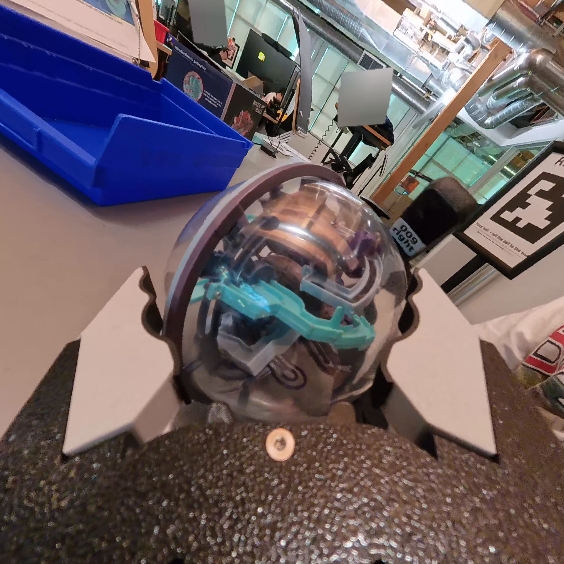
nearest to cam (the surface at <312, 489>|the maze ball @ <284, 290>): the surface at <312, 489>
depth of the framed black-and-white marker sign @ <525, 207>: 63 cm
lens-to-grey table @ <61, 244> distance: 20 cm
depth offset the surface at <13, 387> relative to the surface at <414, 425>: 7 cm
closer: the blue bin @ <122, 137> or the surface at <273, 210>: the surface at <273, 210>
the surface at <522, 460> camera depth: 5 cm
range to the surface at <488, 180>: 407 cm
depth at the surface at <27, 260>: 18 cm
